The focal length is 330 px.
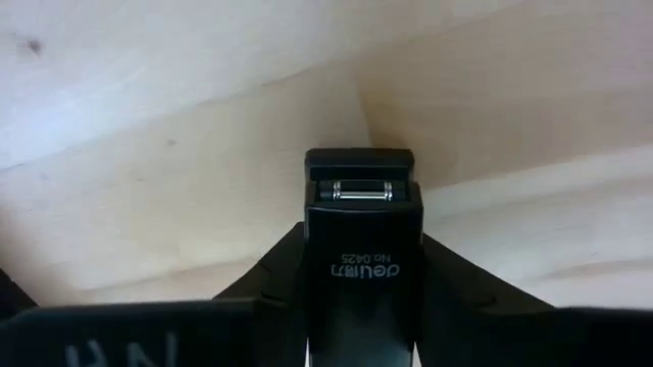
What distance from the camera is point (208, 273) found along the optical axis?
0.442 ft

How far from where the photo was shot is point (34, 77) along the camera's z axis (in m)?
0.103

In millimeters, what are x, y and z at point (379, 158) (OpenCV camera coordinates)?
(13, -7, 84)

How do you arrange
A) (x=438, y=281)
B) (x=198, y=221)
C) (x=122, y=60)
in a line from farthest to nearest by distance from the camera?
(x=198, y=221)
(x=122, y=60)
(x=438, y=281)

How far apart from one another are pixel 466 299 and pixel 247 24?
8.3 centimetres

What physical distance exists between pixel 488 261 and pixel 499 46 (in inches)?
2.74

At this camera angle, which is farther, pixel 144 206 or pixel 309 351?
pixel 144 206

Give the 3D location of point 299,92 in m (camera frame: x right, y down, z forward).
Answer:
(-0.008, -0.027, 0.094)

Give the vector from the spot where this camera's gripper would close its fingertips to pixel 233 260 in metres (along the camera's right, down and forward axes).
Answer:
(-0.048, 0.010, 0.020)

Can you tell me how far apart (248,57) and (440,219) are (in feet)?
0.251

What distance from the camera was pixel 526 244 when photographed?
107mm

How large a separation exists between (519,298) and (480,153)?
0.046m

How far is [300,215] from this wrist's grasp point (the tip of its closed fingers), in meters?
0.022

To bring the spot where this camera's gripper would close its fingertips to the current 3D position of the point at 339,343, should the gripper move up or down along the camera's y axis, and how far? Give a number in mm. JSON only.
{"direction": "down", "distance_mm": 21}

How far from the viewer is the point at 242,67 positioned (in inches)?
3.65

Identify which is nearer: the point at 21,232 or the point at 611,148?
the point at 611,148

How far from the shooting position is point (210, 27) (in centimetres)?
8.8

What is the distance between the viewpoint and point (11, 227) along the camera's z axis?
0.138 meters

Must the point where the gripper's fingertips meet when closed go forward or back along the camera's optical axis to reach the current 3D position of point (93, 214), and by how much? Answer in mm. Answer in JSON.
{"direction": "forward", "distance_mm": 18}

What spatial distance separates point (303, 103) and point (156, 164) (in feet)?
0.187

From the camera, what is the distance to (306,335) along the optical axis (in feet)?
0.241

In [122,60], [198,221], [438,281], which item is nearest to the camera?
[438,281]

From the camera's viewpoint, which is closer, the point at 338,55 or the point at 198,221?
the point at 338,55

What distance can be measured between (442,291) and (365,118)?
5.1cm

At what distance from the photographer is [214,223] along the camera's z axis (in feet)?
0.399

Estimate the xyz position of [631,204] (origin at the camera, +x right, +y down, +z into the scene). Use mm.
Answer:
(88, 5, 96)

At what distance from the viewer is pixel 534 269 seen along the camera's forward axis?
112 mm
